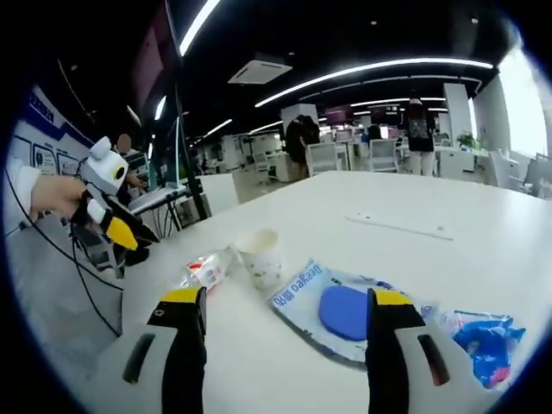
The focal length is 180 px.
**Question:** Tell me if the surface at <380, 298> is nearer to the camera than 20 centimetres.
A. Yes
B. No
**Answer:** A

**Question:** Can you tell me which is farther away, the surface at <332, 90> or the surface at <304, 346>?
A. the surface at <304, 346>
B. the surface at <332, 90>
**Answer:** B

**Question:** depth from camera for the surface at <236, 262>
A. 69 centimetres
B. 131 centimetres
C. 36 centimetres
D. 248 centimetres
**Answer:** C

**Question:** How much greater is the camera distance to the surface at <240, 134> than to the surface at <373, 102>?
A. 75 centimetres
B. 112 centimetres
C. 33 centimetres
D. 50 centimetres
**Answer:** B

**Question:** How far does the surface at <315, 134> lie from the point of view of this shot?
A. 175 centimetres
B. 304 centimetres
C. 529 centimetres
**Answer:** B

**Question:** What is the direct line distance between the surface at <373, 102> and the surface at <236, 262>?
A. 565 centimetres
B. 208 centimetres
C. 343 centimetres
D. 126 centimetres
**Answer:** A

